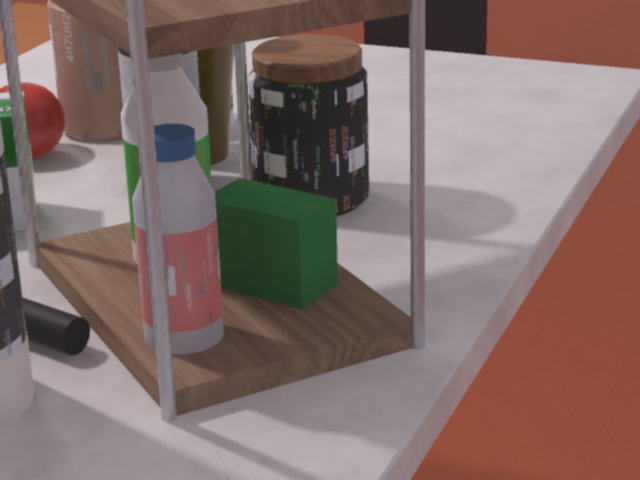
Can you tell me whether the jar at x=311, y=117 or the box at x=276, y=242 is closer to the camera? Answer in a sentence. Answer: It looks like the box is nearer.
Compute the depth of the spot at x=506, y=462 in camera coordinates. Tell me briefly. Answer: 85.0 inches from the camera.
Tell me how far into the scene the bottle at x=182, y=245 sits, measured from the camera. Tell me briefly. Answer: Close to 33.4 inches.
So how far away from us is the spot at x=343, y=223 in this picture? Answer in a sentence. Answer: Its depth is about 43.0 inches.
distance camera the spot at x=153, y=394
Answer in a sentence. Answer: The depth is 33.8 inches.
